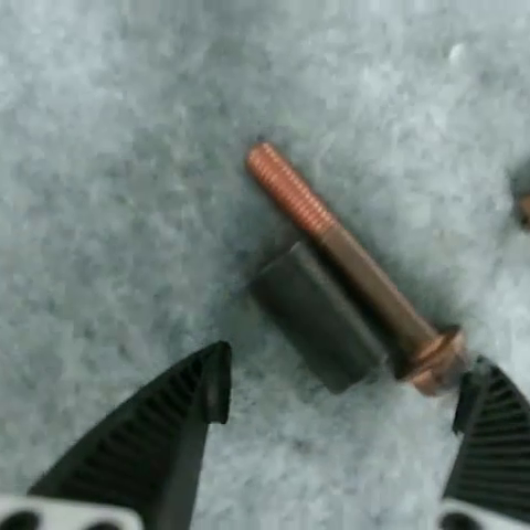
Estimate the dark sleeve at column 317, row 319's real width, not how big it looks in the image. 1.9 cm
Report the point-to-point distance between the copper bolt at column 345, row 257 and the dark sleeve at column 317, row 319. 1.7 cm
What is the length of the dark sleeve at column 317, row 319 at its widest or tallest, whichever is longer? 3.3 cm
